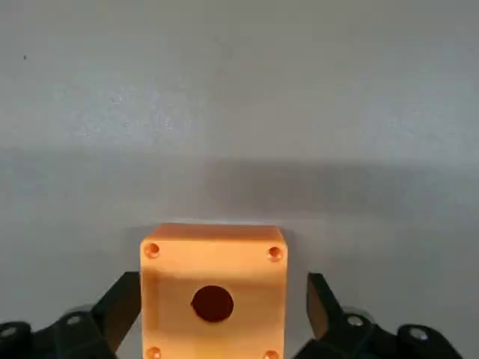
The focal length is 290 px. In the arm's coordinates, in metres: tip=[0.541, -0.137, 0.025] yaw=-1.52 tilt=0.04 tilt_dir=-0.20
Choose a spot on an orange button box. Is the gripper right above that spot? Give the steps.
Orange button box: pixel (213, 290)
Going straight down, the gripper lands at: (225, 277)
Gap right in the picture ≈ -0.005 m
Gap up in the picture ≈ -0.005 m
Picture right, in the arm's axes = (cos(yaw), sin(yaw)) = (cos(-1.52), sin(-1.52)) = (0.051, -0.999)
Picture up, in the arm's axes = (-sin(yaw), cos(yaw)) = (0.999, 0.051)
Move = gap right · picture right + gap up · picture up = -0.005 · (0.051, -0.999) + (-0.005) · (0.999, 0.051) = (-0.005, 0.005) m
Goal = tip + move = (0.541, -0.137) + (-0.005, 0.005) = (0.536, -0.132) m
Distance to move = √((-0.005)² + 0.005²) = 0.007 m
Lined up (within 0.02 m)? 0.007 < 0.02, so yes
